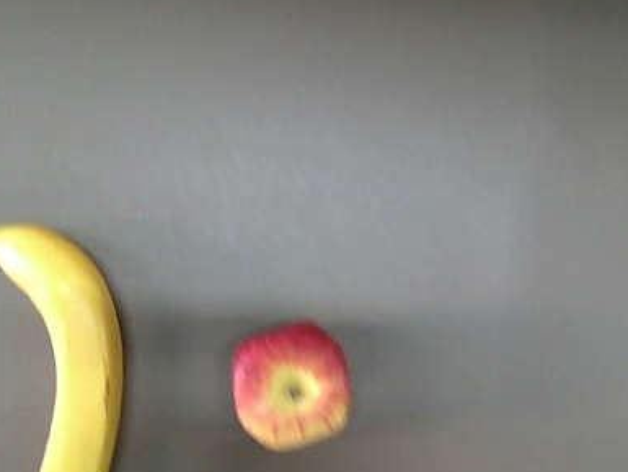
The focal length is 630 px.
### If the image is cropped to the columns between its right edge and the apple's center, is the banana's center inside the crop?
no

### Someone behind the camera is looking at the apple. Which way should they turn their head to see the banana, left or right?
left

